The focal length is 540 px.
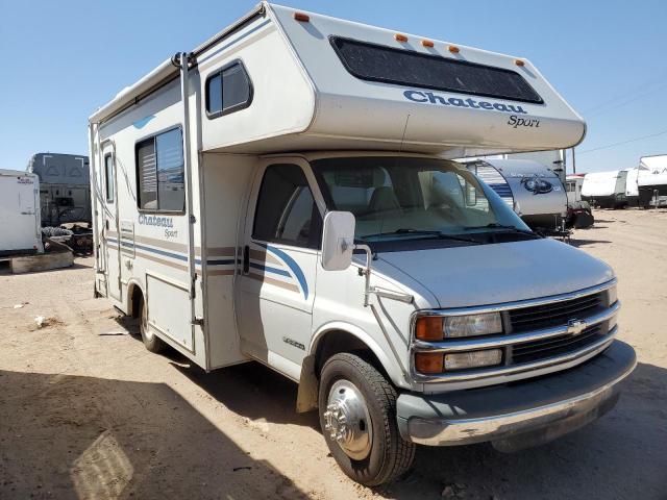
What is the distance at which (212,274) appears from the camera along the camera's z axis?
14.8 ft

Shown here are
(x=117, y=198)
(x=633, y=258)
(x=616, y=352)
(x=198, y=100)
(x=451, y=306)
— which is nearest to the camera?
(x=451, y=306)

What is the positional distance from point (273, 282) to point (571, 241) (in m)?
15.2

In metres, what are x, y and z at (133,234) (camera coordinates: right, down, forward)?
(-2.23, -0.17, 6.08)

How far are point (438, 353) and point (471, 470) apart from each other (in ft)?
3.91

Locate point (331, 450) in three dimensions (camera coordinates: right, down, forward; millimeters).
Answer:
(-10, 1330, 3607)

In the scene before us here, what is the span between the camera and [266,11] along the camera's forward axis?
3.54 meters

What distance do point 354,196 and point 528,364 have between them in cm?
160

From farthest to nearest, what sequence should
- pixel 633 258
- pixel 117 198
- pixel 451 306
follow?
pixel 633 258, pixel 117 198, pixel 451 306

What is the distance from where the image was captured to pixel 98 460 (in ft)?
12.5

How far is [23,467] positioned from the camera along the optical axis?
3.71m

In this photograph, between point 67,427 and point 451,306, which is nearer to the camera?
point 451,306

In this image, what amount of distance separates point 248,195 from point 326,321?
1545 millimetres

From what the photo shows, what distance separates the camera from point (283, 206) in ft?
13.5

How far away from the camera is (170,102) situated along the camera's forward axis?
4930 millimetres

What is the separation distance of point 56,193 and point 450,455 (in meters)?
21.7

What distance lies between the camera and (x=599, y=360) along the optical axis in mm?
3570

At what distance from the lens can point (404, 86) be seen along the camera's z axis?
3.64 meters

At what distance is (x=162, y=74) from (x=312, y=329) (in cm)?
283

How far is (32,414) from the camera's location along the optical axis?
181 inches

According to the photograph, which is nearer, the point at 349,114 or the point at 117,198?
the point at 349,114

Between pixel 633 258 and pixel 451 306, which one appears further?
pixel 633 258

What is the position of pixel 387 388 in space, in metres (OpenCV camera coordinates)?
(0.31, 0.80, 3.15)
